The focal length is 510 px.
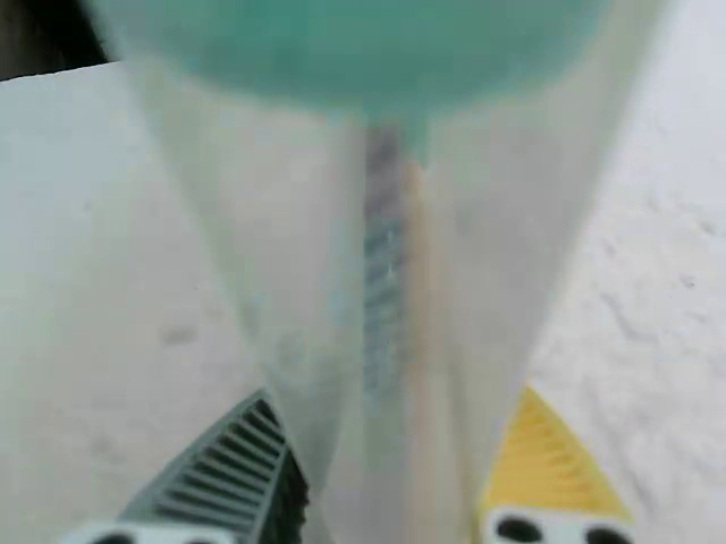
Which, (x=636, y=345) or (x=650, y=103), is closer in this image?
(x=636, y=345)

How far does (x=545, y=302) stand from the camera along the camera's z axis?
20.6cm

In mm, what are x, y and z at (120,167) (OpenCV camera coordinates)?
(-154, -67, 326)

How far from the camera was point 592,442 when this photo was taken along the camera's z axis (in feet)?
0.682

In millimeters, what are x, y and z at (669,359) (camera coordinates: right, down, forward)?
(137, 39, 230)

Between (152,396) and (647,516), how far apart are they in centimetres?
20.4

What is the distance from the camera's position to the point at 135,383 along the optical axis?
230 millimetres

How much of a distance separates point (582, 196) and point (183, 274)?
0.201 m

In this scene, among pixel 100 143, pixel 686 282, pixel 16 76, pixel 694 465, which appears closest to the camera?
pixel 694 465

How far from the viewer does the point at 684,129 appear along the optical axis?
0.334 metres

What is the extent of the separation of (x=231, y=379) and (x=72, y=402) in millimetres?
69

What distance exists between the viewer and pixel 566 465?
0.253 feet

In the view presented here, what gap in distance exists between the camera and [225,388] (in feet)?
0.746

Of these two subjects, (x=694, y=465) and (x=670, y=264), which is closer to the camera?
(x=694, y=465)

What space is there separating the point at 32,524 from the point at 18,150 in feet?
0.822

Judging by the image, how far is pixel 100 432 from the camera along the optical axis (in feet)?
0.708

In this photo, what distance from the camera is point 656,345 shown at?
235 mm
